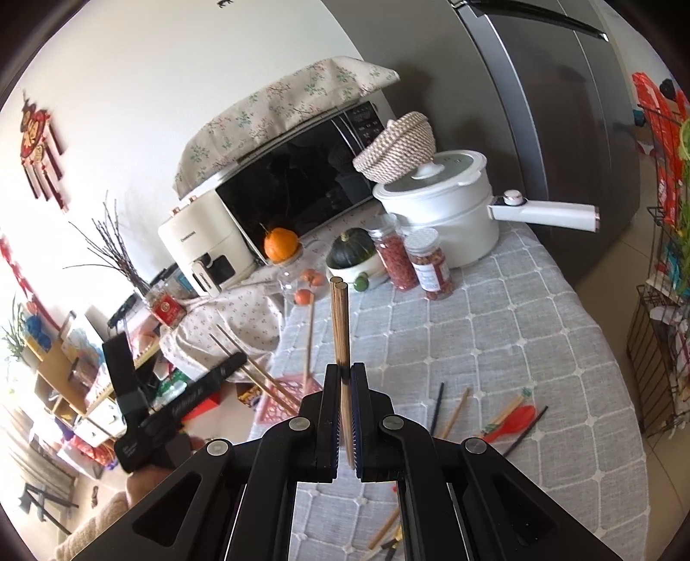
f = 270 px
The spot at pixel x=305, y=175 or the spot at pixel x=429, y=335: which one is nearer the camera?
the spot at pixel x=429, y=335

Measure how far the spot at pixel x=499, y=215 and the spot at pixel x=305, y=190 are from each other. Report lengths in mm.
447 millimeters

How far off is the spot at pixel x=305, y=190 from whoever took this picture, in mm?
613 millimeters

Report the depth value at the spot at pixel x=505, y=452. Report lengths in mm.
224 millimeters

